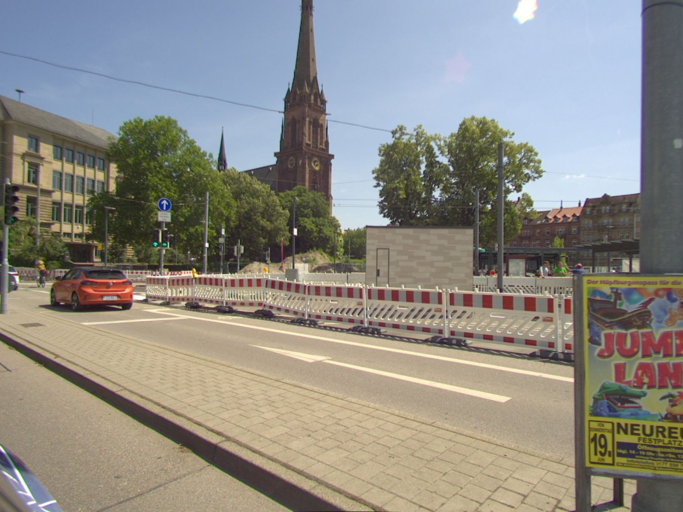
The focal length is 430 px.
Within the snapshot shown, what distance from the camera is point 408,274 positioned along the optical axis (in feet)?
48.0

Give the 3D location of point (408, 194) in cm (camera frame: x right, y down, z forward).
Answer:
(856, -767, 5425)

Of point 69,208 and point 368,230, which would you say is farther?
point 69,208

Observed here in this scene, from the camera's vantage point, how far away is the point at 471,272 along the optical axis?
47.0 ft

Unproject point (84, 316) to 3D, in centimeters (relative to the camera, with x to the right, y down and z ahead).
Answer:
(-769, 175, 1294)

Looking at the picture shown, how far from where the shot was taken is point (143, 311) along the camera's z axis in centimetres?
1464

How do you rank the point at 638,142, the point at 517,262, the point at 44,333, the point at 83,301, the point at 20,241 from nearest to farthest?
the point at 638,142, the point at 44,333, the point at 83,301, the point at 517,262, the point at 20,241

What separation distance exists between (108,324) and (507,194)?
159 feet

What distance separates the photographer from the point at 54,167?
203 ft

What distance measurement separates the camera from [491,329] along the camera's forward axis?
1036 cm

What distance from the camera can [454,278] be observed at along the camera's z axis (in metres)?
14.4

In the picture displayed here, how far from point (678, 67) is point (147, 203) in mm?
60249

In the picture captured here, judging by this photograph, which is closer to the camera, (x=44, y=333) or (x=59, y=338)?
(x=59, y=338)

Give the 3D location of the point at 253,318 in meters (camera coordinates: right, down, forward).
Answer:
(-2.69, 1.85, 13.15)

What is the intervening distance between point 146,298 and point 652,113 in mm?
19572

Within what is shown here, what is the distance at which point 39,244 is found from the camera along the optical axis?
158 feet

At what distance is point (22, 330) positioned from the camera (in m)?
8.87

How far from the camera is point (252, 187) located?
211 feet

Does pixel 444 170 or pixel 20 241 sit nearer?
pixel 20 241

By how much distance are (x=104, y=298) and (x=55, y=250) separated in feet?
143

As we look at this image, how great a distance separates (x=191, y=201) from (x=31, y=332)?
2151 inches

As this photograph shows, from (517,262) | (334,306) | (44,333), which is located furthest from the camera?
(517,262)

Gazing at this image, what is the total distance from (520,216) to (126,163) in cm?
5286
